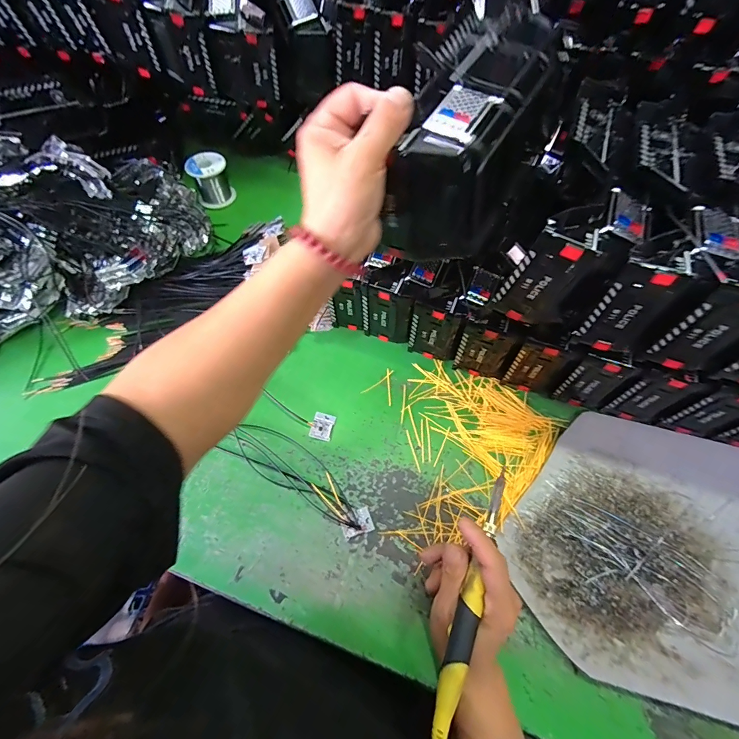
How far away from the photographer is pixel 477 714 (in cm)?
28.8

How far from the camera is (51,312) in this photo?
1.765 ft

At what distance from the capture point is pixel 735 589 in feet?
1.176

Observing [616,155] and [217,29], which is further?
[217,29]

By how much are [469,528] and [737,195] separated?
1.092ft

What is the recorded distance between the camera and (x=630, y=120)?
34.5 cm

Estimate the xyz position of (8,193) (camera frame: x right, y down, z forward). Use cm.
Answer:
(-46.4, -22.7, 48.2)

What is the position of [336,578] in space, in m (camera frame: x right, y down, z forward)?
(-0.034, 0.211, 0.378)

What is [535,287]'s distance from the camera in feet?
1.036

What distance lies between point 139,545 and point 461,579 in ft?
0.789

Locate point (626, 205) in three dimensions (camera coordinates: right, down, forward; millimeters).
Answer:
(199, -127, 290)

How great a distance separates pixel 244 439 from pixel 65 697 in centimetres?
27.1

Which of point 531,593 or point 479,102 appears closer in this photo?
point 479,102

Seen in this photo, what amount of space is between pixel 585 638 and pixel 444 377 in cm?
29.2

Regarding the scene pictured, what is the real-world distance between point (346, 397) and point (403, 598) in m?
0.228

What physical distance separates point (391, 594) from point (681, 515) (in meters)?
0.313

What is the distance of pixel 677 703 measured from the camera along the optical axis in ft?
1.050

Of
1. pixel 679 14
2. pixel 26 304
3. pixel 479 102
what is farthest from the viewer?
pixel 26 304

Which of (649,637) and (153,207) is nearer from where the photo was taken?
(649,637)

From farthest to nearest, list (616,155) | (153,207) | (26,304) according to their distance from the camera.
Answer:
1. (153,207)
2. (26,304)
3. (616,155)

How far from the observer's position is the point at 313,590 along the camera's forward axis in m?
0.375

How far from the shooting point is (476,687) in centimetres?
29.3

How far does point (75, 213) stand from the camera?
53.2cm
